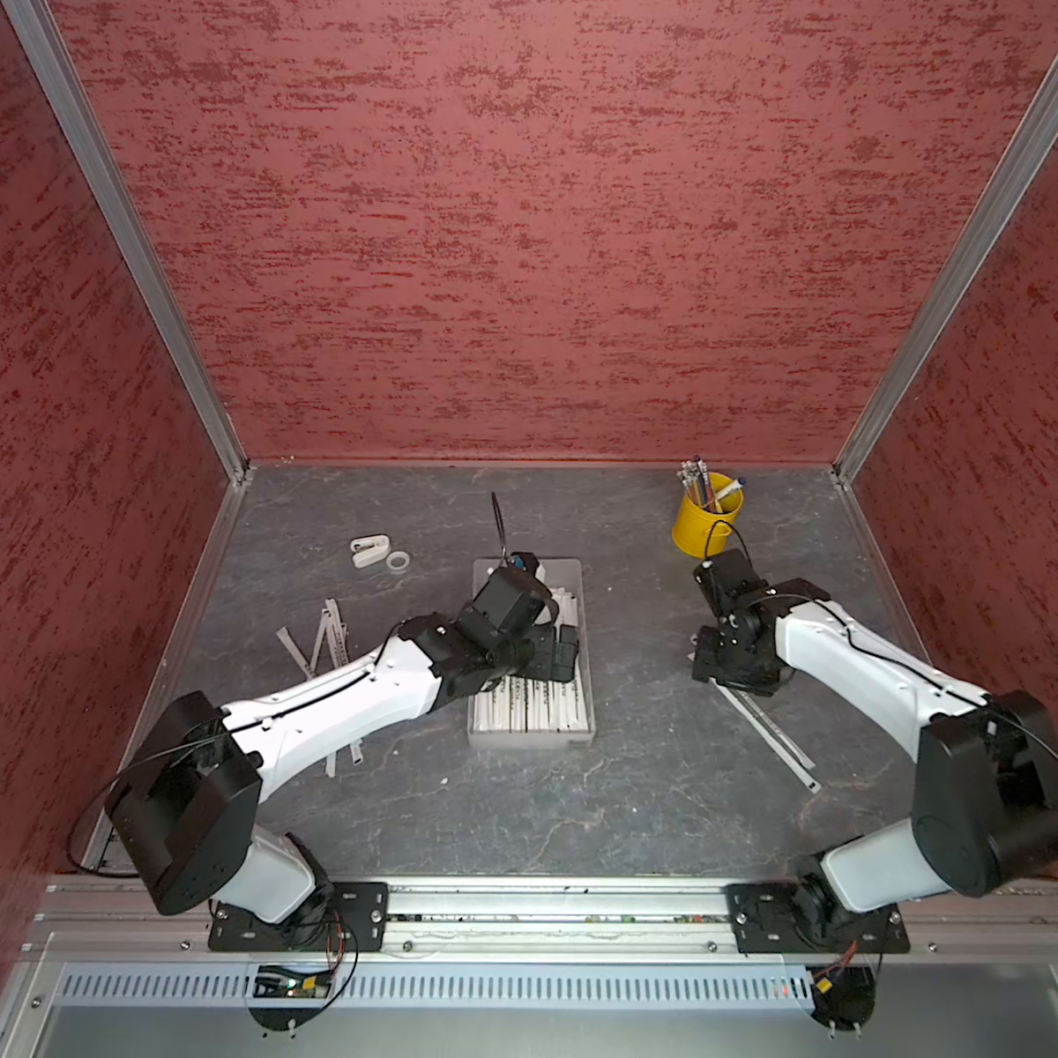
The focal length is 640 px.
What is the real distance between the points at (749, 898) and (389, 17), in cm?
110.3
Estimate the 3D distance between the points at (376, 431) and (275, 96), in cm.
55.3
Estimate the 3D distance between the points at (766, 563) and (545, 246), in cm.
63.5
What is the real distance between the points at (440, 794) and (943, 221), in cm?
106.5
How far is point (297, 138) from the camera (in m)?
0.818
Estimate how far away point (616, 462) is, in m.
1.273
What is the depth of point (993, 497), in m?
0.902
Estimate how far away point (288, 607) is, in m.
1.034
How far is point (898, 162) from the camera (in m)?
0.842
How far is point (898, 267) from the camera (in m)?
0.961
